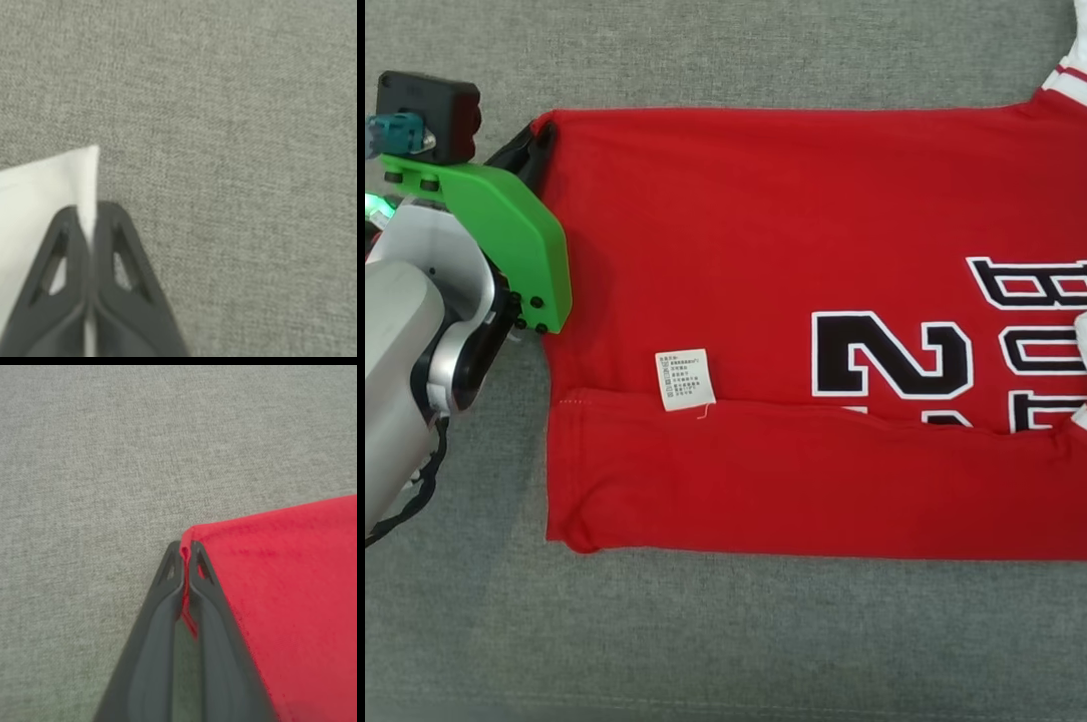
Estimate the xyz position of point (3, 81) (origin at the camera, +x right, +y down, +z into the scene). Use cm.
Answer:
(-4.8, -2.7, 15.0)

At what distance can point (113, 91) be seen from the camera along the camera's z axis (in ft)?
0.52

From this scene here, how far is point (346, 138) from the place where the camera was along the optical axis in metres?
0.18

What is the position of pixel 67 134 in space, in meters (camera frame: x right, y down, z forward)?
(-0.030, -0.012, 0.150)

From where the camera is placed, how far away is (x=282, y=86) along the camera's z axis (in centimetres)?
17.8

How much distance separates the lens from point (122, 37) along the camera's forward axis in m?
0.17

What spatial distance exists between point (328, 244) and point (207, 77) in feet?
0.19

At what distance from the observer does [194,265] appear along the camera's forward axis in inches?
5.75

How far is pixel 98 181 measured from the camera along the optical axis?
0.482 ft

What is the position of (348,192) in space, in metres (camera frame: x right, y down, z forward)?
(0.047, 0.004, 0.169)

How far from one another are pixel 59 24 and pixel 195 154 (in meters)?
0.06

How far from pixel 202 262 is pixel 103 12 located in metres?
0.08

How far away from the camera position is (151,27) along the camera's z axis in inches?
6.82

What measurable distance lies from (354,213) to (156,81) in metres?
0.07

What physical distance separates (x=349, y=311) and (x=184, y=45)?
8.8 cm

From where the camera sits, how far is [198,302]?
143mm

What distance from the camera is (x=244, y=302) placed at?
5.79 inches
